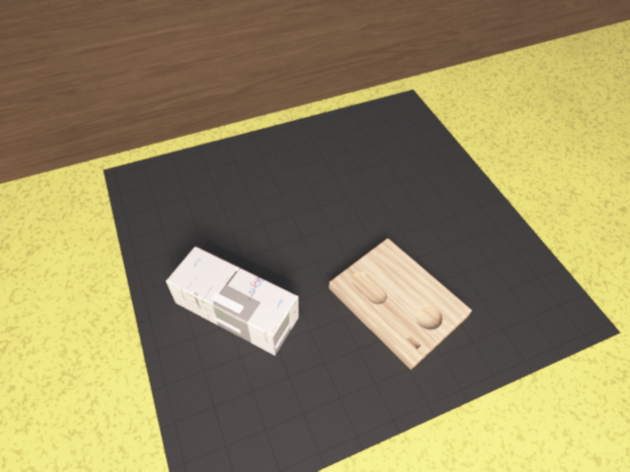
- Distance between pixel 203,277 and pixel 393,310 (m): 0.134
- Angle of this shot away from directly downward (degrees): 36
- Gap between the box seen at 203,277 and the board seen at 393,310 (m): 0.033
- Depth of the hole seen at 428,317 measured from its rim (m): 0.007
